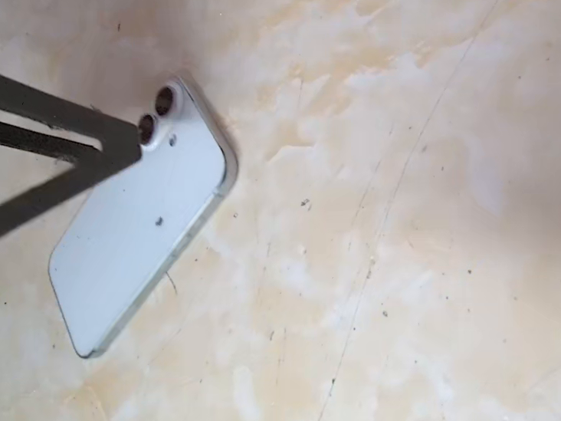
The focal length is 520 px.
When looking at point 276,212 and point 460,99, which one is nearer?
point 460,99

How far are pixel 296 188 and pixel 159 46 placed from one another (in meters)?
0.13

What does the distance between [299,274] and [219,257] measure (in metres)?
0.05

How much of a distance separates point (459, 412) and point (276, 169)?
123 millimetres

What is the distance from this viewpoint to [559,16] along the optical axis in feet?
0.53

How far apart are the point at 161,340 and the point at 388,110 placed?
0.16 meters

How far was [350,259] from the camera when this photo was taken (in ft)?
0.67

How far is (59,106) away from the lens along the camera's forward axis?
0.22m

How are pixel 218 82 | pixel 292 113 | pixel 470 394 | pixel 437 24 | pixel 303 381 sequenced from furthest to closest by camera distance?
1. pixel 218 82
2. pixel 292 113
3. pixel 303 381
4. pixel 437 24
5. pixel 470 394

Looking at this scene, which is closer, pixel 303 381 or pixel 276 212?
pixel 303 381

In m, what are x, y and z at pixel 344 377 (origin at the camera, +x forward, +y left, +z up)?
(0.199, -0.027, -0.062)

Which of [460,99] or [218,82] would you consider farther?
[218,82]

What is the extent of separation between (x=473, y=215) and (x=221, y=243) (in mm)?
124

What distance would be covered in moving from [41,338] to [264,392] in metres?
0.19

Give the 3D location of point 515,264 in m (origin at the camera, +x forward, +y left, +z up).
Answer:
(0.161, -0.078, -0.017)

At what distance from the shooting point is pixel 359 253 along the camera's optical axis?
201 millimetres

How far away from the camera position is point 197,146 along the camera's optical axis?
0.26 m

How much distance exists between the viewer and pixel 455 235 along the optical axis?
0.17 metres

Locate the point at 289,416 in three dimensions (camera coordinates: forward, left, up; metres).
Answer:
(0.215, -0.005, -0.081)

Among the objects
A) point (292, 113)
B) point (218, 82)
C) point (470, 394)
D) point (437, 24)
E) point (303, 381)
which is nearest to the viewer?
point (470, 394)

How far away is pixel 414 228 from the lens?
18.7 centimetres

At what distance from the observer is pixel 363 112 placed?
0.21 meters

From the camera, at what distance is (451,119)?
0.597ft
